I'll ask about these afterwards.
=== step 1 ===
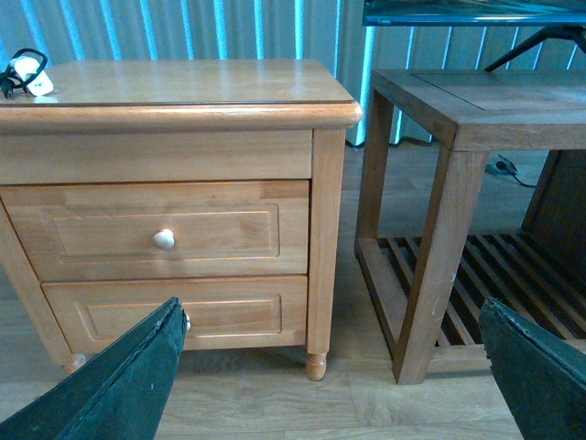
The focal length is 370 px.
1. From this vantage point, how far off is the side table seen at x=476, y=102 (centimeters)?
49.4 centimetres
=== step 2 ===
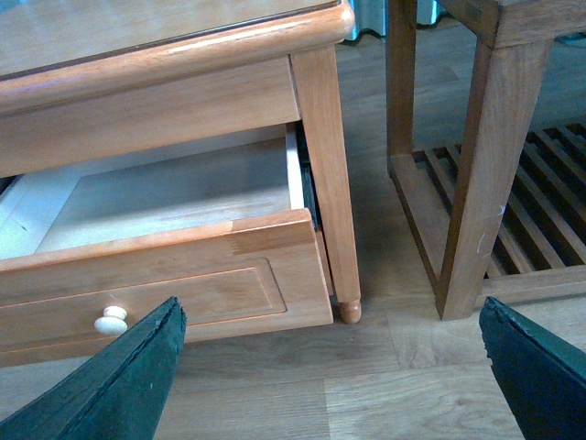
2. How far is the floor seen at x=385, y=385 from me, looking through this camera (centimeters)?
55.1 centimetres
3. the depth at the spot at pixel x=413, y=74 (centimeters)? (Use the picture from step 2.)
69.1 centimetres
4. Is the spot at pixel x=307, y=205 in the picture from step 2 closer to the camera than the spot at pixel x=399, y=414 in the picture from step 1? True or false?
true
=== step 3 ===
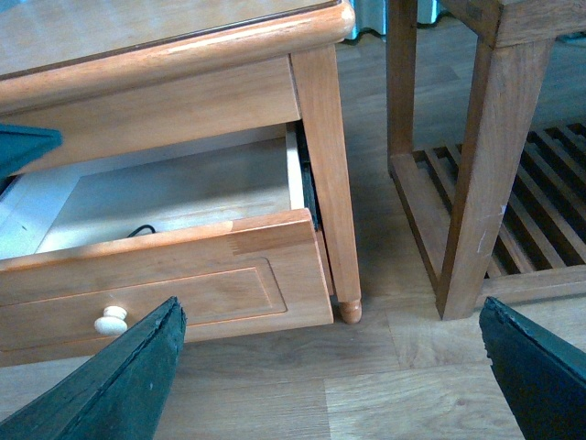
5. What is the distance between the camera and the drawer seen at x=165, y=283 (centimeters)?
29.3 centimetres
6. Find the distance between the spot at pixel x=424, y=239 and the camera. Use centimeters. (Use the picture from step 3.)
65.2 centimetres
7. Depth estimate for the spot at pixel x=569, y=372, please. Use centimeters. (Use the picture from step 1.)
7.1 centimetres
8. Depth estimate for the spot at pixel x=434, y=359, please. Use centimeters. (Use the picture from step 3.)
56.2 centimetres
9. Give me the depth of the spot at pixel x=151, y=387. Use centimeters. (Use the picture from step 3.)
8.1 centimetres
